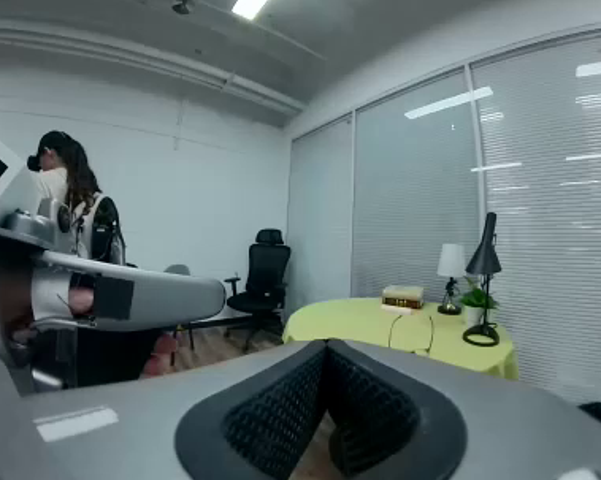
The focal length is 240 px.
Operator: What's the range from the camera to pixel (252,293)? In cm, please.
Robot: 269.6 cm from the camera.
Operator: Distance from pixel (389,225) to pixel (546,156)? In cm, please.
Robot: That's roughly 118.1 cm.
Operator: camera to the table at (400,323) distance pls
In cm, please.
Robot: Approximately 102.5 cm.
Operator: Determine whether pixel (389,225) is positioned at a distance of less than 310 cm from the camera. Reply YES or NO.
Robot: YES
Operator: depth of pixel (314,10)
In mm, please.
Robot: Looks like 1986 mm.
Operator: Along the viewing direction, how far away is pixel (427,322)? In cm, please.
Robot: It's 102.3 cm away.
